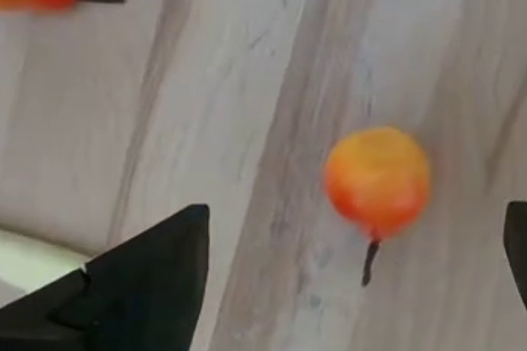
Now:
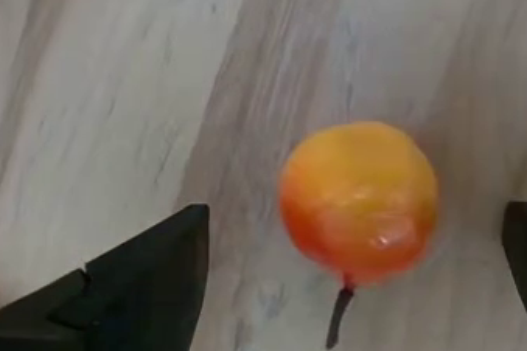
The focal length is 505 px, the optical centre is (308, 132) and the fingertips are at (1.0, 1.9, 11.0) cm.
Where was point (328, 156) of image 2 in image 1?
[357, 151]
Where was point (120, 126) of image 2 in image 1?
[212, 138]
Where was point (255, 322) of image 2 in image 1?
[312, 271]
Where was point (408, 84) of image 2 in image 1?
[409, 99]
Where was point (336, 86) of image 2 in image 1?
[359, 102]
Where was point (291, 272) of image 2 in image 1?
[336, 233]
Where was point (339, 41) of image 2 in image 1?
[360, 71]
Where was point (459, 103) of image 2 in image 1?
[446, 110]
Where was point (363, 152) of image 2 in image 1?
[380, 148]
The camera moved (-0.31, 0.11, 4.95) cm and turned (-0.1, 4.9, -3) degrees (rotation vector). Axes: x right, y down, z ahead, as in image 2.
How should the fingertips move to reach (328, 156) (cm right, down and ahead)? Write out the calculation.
Match in image 1: (357, 151)
Lens distortion: small, but the point shifts too little to triangulate reliably
Depth ~ 9.1 cm
Right of the camera = (x - centre x) * depth / focal length = (328 - 308) * 9.1 / 505 = 0.4 cm
Down from the camera = (y - centre y) * depth / focal length = (156 - 132) * 9.1 / 505 = 0.4 cm
From the fingertips = (right, down, depth) - fingertips = (0.4, 0.4, 9.1) - (1.0, 1.9, 11.0) = (-0.6, -1.5, -1.9) cm
Between the fingers? no
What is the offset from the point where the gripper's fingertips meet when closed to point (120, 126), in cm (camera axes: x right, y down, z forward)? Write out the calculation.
Match in image 1: (212, 138)
Lens distortion: small
With the camera's turn undone = (212, 138) rotated by (0.1, -4.9, 3) degrees = (166, 131)
Shift in x = 166 - 120 = 46 px
Pixels from centre = 166 - 308 = -142 px
Depth = (focal length * move right - pixels from centre * move ahead) / shift = (505 * (-0.31) - (-142) * 4.95) / 46 = (-156.55 - (-702.9)) / 46 = 546.35 / 46 = 11.9 cm
Right of the camera = (x - centre x) * depth / focal length = (120 - 308) * 11.9 / 505 = -4.4 cm
Down from the camera = (y - centre y) * depth / focal length = (126 - 132) * 11.9 / 505 = -0.1 cm
From the fingertips = (right, down, depth) - fingertips = (-4.4, -0.1, 11.9) - (1.0, 1.9, 11.0) = (-5.4, -2.0, 0.9) cm
Between the fingers? no
